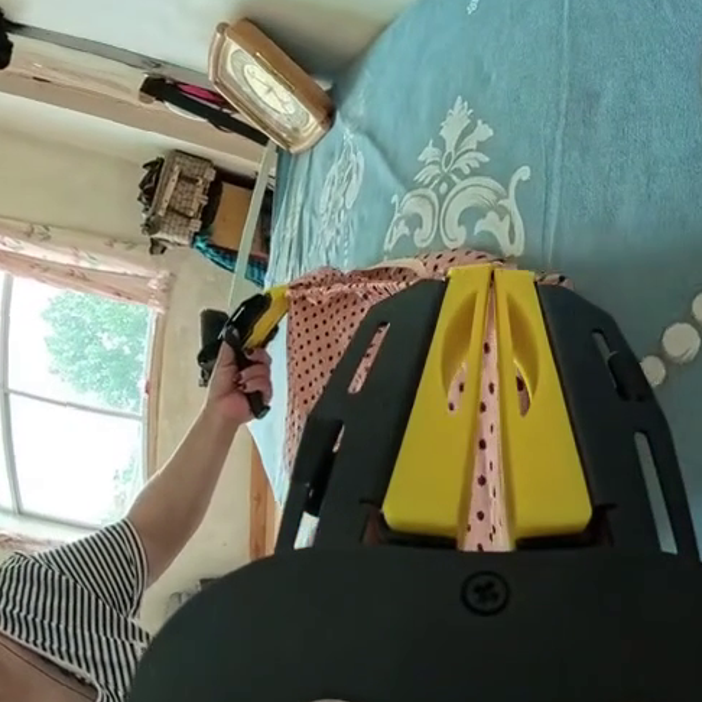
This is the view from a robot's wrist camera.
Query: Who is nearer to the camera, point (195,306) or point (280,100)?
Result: point (280,100)
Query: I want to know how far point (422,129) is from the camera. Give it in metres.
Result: around 0.41m
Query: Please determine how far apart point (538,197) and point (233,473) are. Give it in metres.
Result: around 3.81m
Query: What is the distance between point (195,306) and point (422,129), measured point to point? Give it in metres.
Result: around 3.05m
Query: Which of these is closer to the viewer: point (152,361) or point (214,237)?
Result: point (214,237)
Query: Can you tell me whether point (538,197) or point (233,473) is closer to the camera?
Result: point (538,197)
